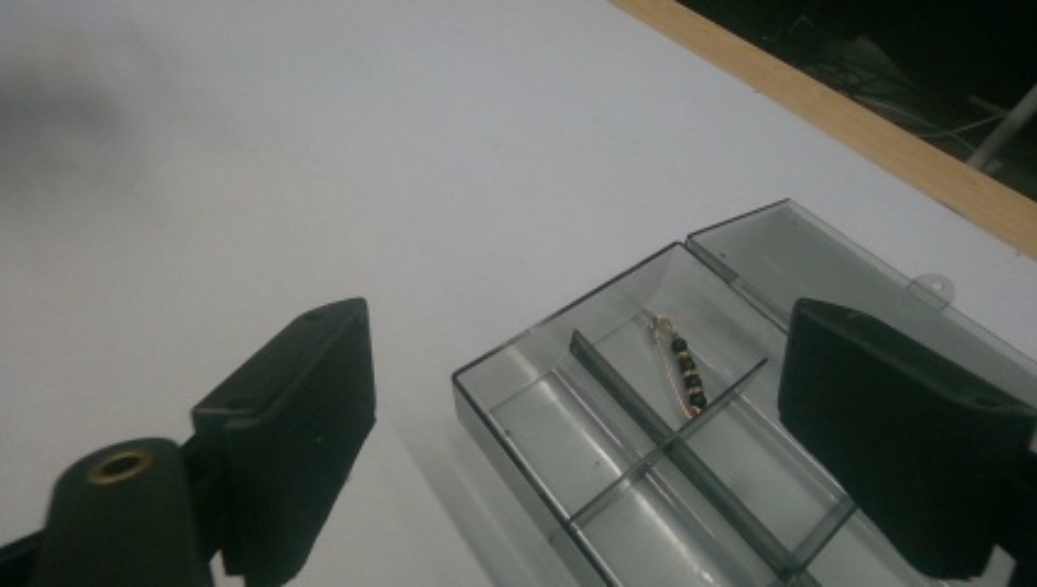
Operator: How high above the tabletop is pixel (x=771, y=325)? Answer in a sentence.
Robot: Pixel (x=771, y=325) is 38 mm above the tabletop.
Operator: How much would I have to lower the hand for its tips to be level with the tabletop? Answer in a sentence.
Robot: The fingertips are 123 mm off the tabletop.
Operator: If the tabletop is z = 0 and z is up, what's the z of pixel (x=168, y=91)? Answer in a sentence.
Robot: Measured up from the tabletop, pixel (x=168, y=91) is at 0 mm.
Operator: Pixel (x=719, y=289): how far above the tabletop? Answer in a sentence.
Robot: Pixel (x=719, y=289) is 35 mm above the tabletop.
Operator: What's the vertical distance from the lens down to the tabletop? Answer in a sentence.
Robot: The lens's height over the tabletop is 215 mm.
